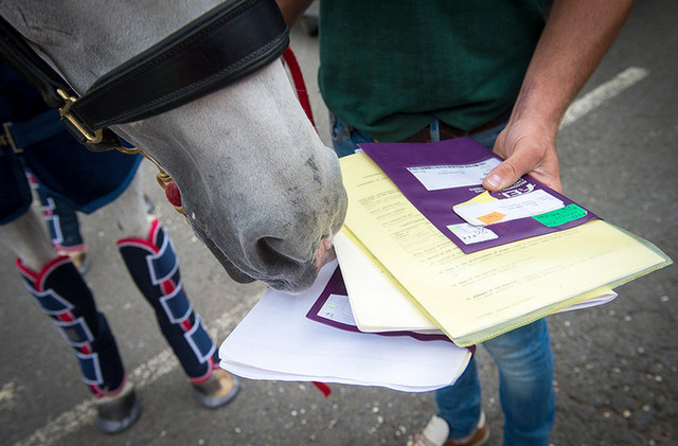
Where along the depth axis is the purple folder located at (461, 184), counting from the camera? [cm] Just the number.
67.9
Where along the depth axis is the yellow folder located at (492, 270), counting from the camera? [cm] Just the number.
58.4
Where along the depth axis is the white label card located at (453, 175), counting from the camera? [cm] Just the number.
69.1
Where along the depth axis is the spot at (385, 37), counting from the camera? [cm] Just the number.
72.6
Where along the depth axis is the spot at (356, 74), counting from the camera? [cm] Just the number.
75.4
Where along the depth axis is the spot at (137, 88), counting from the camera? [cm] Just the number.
50.9
